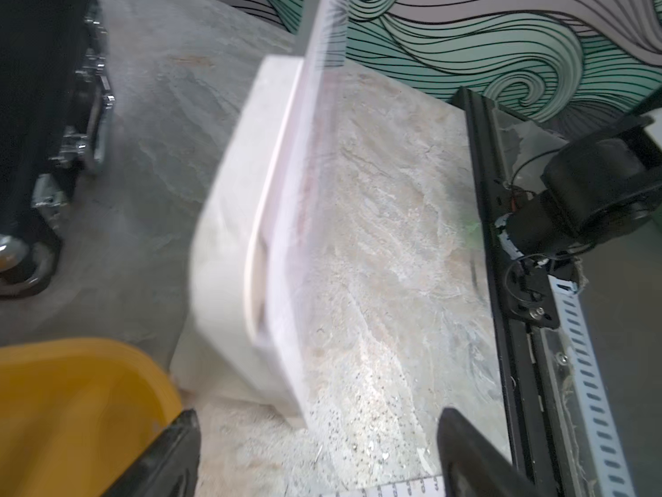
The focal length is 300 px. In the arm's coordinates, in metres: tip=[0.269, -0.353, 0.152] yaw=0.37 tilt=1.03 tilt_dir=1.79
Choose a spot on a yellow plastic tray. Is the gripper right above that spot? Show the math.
Yellow plastic tray: at (25, 426)
Going straight down, the gripper lands at: (270, 430)
Gap right in the image ≈ -0.147 m
Gap up in the image ≈ 0.001 m
Image right, in the arm's axes = (cos(yaw), sin(yaw)) = (cos(0.37), sin(0.37)) = (0.932, 0.362)
Image up, in the arm's axes = (-sin(yaw), cos(yaw)) = (-0.362, 0.932)
Move = gap right * image right + gap up * image up = -0.147 * (0.932, 0.362) + 0.001 * (-0.362, 0.932) = (-0.137, -0.052) m
New position = tip + move = (0.269, -0.353) + (-0.137, -0.052) = (0.132, -0.405) m
Distance to move = sqrt((-0.137)^2 + (-0.052)^2) = 0.147 m
Lined up (within 0.02 m)? 0.147 >= 0.02, so no
